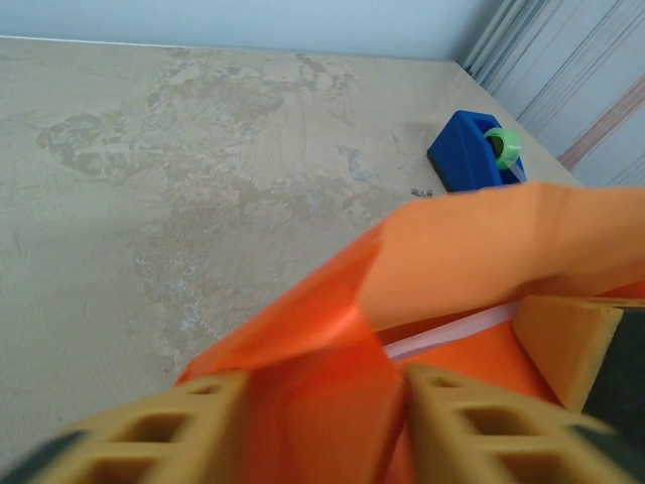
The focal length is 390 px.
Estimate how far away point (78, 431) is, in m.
0.07
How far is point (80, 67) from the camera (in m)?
0.38
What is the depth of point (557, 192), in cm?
11.4
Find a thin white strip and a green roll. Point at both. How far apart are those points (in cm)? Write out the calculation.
Thin white strip: pixel (453, 333), depth ≈ 13.7 cm
Green roll: pixel (501, 147), depth ≈ 41.2 cm
Difference in the image plane ≈ 19.5 cm
Depth difference = 41.2 - 13.7 = 27.5 cm
Straight-line distance = sqrt(difference in the image plane^2 + depth difference^2) = sqrt(19.5^2 + 27.5^2) = 33.7 cm
